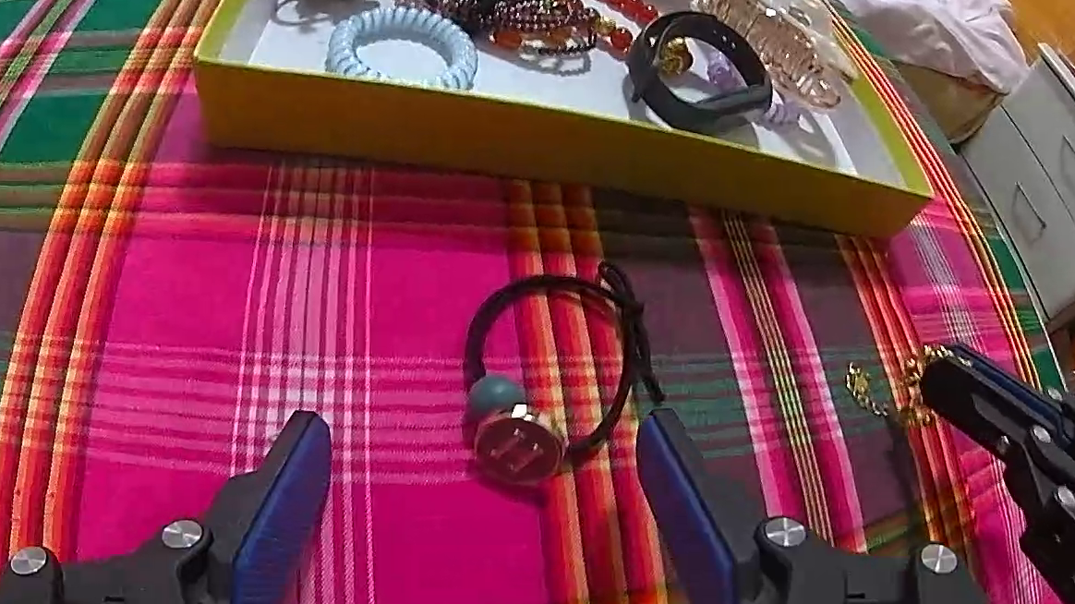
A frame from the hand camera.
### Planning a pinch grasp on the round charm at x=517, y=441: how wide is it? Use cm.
My estimate is 2.0 cm.

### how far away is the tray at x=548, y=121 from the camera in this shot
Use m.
Depth: 0.156 m.

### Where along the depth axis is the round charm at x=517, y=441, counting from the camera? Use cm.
I'd say 12.1 cm.

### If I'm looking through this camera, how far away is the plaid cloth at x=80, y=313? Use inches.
That's 4.9 in.

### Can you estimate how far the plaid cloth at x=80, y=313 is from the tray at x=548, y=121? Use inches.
5.5 in or so.

